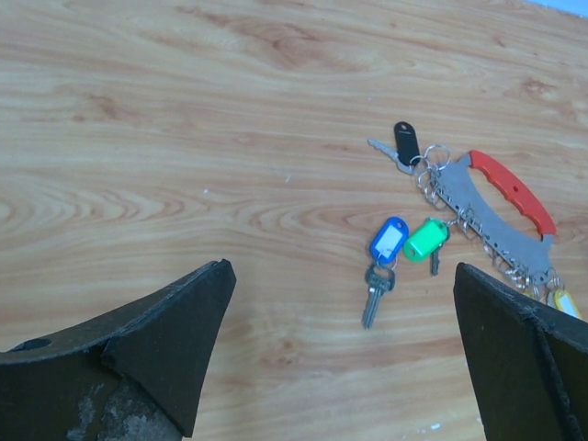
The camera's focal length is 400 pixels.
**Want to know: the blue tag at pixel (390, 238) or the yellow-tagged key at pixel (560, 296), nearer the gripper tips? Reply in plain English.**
That would be the blue tag.

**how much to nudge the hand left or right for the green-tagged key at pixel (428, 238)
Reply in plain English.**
It's 7.5cm right.

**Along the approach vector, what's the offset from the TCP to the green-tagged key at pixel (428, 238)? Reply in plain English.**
12.6cm along the approach axis.

